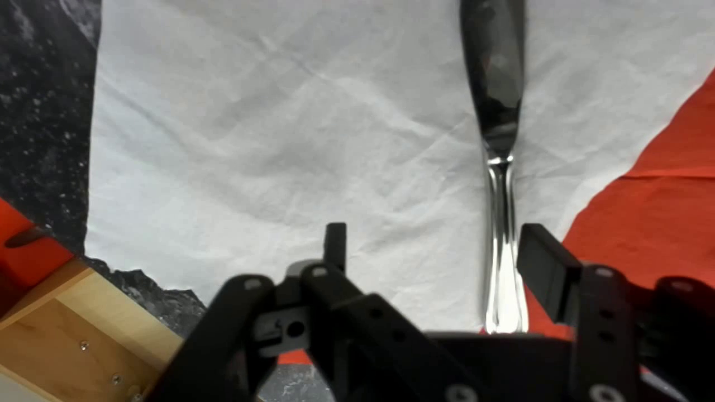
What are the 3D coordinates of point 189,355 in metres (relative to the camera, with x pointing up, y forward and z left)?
(-0.032, 0.086, 0.036)

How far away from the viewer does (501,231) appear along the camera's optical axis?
176 mm

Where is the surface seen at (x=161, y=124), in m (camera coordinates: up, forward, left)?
(0.030, 0.158, 0.077)

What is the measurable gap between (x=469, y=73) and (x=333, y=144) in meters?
0.056

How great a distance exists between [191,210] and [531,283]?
0.142m

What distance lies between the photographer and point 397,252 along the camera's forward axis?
0.187m

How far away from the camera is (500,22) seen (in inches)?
5.28

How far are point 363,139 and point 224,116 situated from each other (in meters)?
0.053

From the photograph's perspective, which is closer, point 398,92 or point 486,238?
point 398,92

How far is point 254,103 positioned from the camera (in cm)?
15.3

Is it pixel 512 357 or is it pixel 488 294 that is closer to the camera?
pixel 512 357

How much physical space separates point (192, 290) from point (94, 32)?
0.122m

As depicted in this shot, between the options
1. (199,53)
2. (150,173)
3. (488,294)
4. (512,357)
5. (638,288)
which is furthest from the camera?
(488,294)

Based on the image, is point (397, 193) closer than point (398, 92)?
No

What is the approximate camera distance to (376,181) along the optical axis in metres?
0.168

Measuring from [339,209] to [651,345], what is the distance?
0.377ft

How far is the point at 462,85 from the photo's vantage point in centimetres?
14.6

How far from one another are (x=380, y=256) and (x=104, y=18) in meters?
0.139

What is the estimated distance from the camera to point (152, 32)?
141 mm

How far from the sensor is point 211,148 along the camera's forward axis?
16.2cm

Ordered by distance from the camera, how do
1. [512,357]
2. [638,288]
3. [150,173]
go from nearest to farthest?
[512,357], [638,288], [150,173]

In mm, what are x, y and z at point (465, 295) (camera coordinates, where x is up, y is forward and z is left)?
(-45, 199, -51)

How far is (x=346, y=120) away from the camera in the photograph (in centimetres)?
15.5
